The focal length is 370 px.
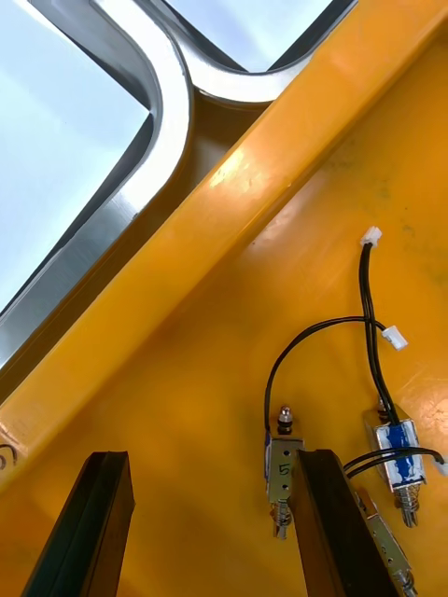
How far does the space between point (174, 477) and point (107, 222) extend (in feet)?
0.385

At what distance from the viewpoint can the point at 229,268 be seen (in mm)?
154

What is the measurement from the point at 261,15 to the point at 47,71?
0.088 meters

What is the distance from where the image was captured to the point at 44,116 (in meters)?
0.148

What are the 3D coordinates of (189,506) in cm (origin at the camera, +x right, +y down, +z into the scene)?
(-1.2, 10.0, 16.7)

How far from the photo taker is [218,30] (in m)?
0.143

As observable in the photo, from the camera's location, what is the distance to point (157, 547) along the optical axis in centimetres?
17.0

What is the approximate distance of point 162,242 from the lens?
3.47 inches

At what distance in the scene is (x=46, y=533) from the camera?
16.5 cm

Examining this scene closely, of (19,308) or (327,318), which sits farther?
(327,318)

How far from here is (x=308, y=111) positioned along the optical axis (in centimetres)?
8.4

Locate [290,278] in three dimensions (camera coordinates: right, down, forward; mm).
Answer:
(32, -5, 153)

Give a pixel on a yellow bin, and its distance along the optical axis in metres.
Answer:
(188,392), 0.161 metres

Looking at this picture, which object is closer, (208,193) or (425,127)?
(208,193)

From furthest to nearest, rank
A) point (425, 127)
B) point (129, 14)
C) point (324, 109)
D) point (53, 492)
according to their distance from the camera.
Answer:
point (53, 492) > point (425, 127) > point (129, 14) > point (324, 109)

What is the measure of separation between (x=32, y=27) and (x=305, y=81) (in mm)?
126

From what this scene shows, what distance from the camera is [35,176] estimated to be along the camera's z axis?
0.152 meters

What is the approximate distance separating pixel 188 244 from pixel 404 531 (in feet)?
0.555
